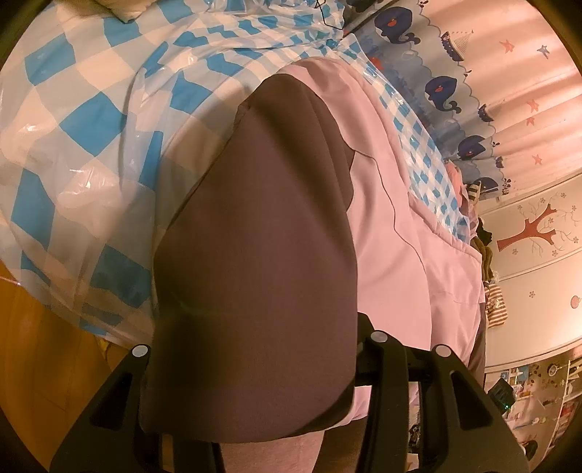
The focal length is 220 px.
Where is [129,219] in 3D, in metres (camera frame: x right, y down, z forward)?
(-0.114, -0.014, 0.134)

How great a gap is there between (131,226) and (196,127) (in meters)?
0.112

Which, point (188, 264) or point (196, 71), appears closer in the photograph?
point (188, 264)

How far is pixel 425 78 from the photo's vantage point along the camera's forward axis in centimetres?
76.3

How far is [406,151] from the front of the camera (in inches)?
28.39

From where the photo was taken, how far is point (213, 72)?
21.5 centimetres

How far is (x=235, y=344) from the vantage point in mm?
54

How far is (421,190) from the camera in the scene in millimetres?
736

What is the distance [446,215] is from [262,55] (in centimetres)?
102.6

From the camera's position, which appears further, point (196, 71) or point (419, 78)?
point (419, 78)

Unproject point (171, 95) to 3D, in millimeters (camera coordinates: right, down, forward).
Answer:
(-113, -140, 166)

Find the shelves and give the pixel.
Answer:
(546, 393)

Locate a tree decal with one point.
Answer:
(531, 227)

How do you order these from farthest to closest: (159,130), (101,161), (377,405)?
(159,130) > (101,161) > (377,405)

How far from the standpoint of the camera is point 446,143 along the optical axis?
1004mm

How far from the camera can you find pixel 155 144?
15.2 centimetres

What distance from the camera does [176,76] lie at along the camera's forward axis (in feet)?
0.572

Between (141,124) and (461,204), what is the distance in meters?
1.464
